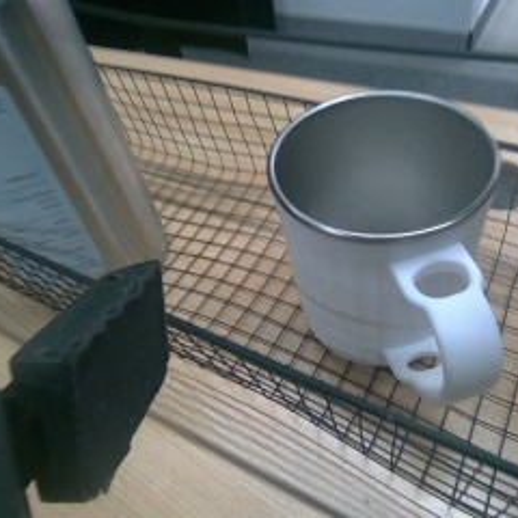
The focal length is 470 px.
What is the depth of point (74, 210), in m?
0.23
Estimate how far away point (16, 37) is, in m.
0.18
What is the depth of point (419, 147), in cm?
21.2
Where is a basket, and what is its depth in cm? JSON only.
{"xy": [508, 437], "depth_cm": 20.4}
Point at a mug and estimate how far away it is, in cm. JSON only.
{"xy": [383, 165], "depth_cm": 22.5}
